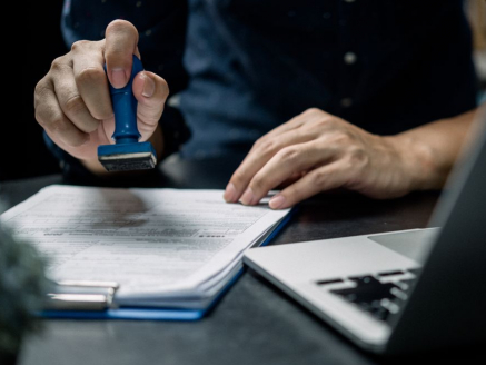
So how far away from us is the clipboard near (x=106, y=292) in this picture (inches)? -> 26.9 inches
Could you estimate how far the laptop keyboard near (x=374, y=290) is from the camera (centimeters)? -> 66.4 centimeters
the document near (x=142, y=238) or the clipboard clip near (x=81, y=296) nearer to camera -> The clipboard clip
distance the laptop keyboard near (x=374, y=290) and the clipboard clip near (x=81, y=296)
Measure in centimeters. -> 22.8 centimeters
